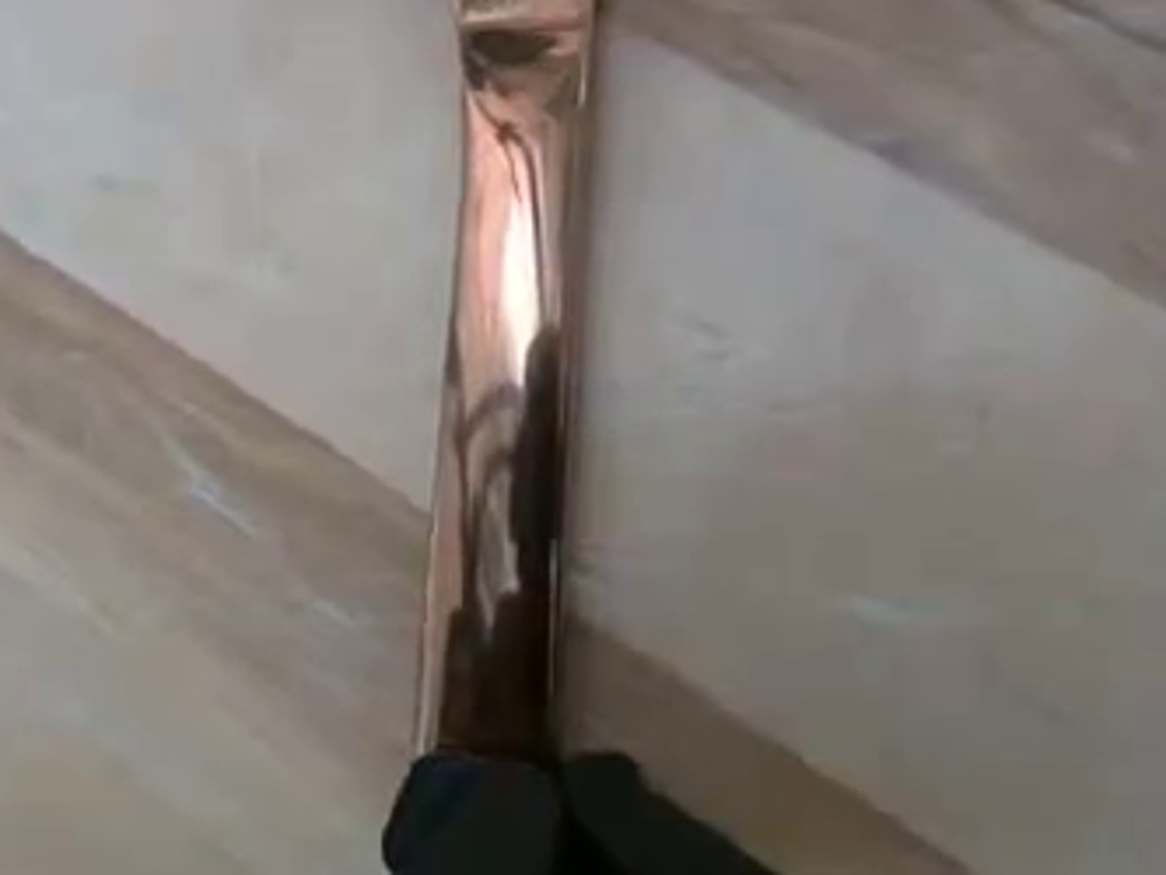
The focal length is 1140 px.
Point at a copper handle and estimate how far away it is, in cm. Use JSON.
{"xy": [540, 68], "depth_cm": 10.0}
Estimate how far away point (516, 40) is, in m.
0.101
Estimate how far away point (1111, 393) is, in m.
0.091
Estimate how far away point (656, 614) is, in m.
0.098
